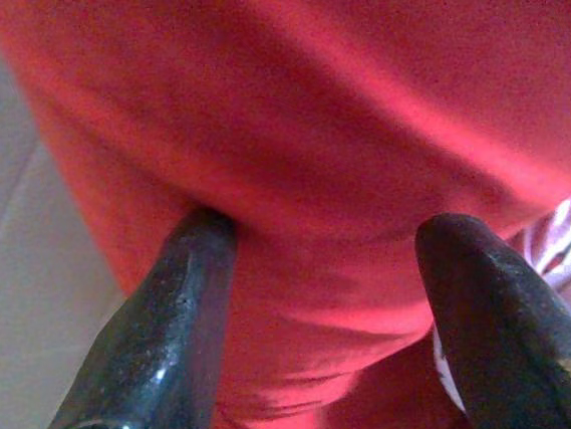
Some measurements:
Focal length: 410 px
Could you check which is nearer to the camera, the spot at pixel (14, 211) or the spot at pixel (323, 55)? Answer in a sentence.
Of the spot at pixel (14, 211) and the spot at pixel (323, 55), nearest the camera position is the spot at pixel (323, 55).
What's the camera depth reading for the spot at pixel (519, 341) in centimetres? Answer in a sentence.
The camera depth at the spot at pixel (519, 341) is 6.0 cm.
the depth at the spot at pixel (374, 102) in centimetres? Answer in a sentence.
Looking through the camera, the spot at pixel (374, 102) is about 7.2 cm away.
